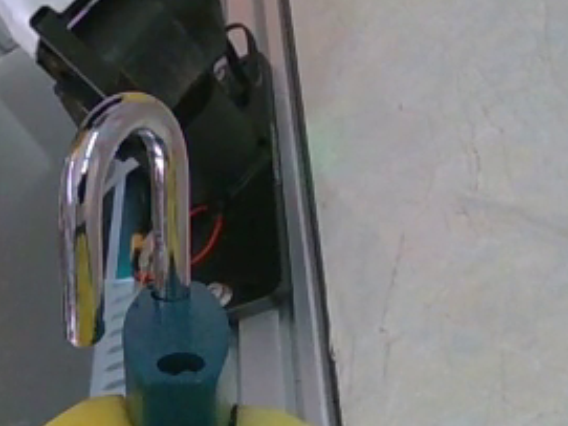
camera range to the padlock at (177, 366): 83 millimetres
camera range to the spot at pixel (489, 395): 333 millimetres
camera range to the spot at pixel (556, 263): 354 millimetres
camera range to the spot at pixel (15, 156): 616 millimetres
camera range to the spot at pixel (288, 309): 405 millimetres
